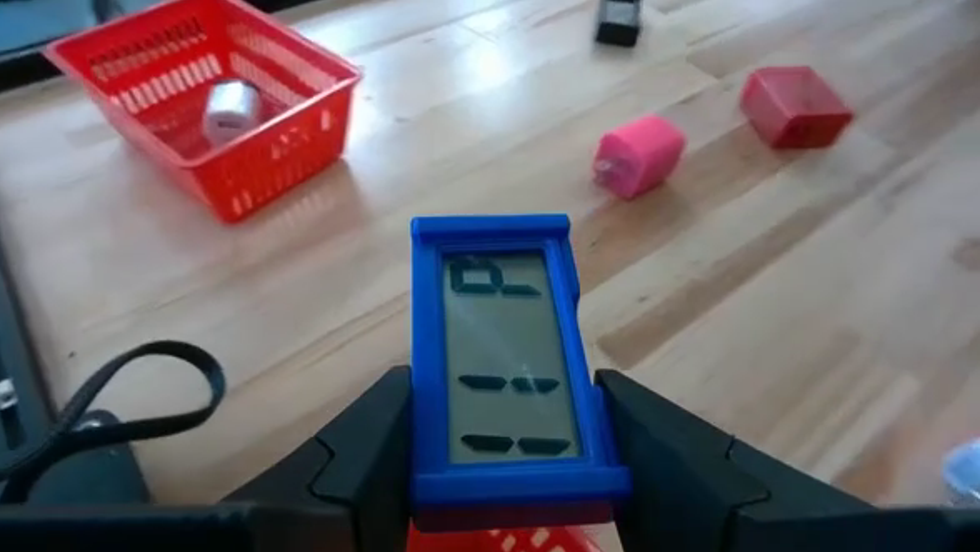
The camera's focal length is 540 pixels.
[request] Suppose the image were accidentally flipped horizontally. Would the red block @ (800, 115) then show up to the left or right of the pink plug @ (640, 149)?
[reply] Left
[request] In the camera image, which way does the gripper travel when it goes straight from the pink plug over to the red block @ (800, 115): right or left?
[reply] Right
